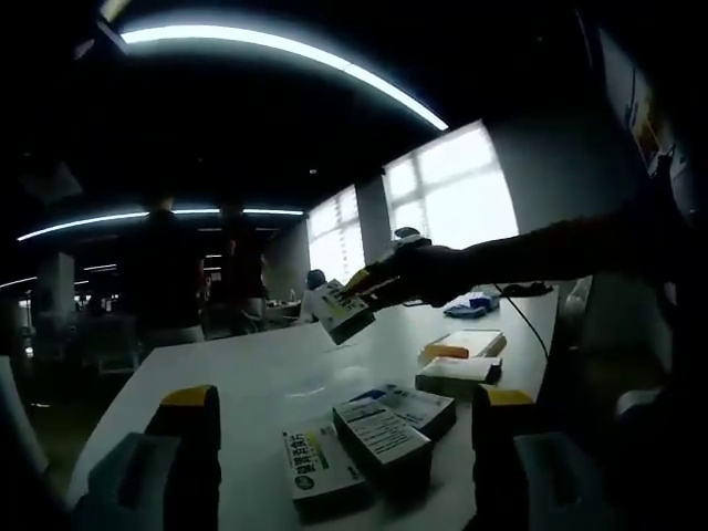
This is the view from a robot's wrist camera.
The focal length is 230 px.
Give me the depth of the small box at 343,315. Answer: 30 centimeters
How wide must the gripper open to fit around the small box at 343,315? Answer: 6 centimeters
